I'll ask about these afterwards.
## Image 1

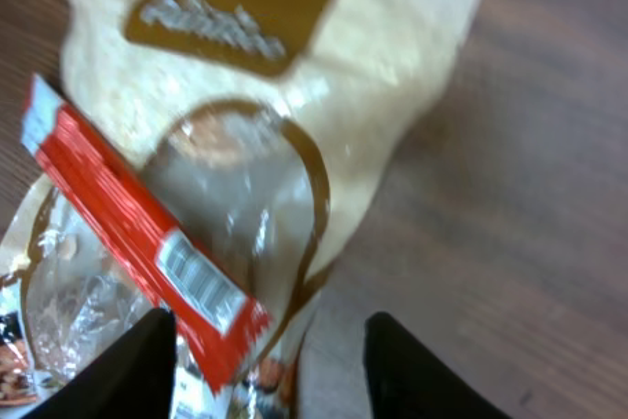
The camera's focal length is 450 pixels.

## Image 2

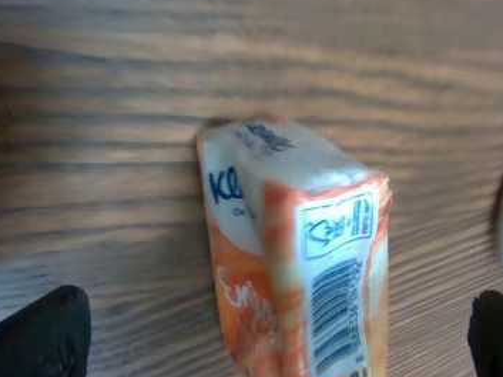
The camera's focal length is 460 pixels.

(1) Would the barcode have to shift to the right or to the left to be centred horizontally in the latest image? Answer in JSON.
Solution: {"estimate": "left"}
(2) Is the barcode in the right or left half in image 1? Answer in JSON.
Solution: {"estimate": "left"}
